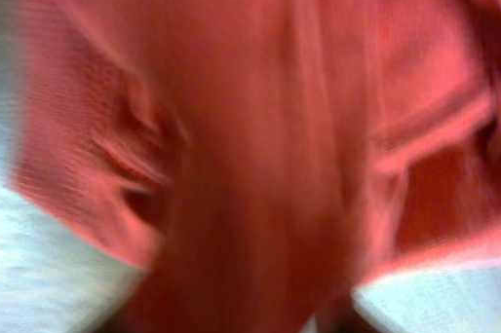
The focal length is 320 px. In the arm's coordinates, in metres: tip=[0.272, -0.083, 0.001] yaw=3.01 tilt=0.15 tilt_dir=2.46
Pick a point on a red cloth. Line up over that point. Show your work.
Red cloth: pixel (286, 145)
Where the gripper would land: (229, 249)
Error right in the picture ≈ 0.013 m
Error up in the picture ≈ 0.043 m
Picture right, in the arm's axes = (cos(yaw), sin(yaw)) = (cos(3.01), sin(3.01)) = (-0.991, 0.131)
Picture up, in the arm's axes = (-sin(yaw), cos(yaw)) = (-0.131, -0.991)
Move = error right * picture right + error up * picture up = 0.013 * (-0.991, 0.131) + 0.043 * (-0.131, -0.991) = (-0.019, -0.041) m
Target = tip + move = (0.272, -0.083) + (-0.019, -0.041) = (0.253, -0.124) m
Distance to move = sqrt((-0.019)^2 + (-0.041)^2) = 0.045 m
Lined up before the move (within 0.02 m)? 0.045 >= 0.02, so no
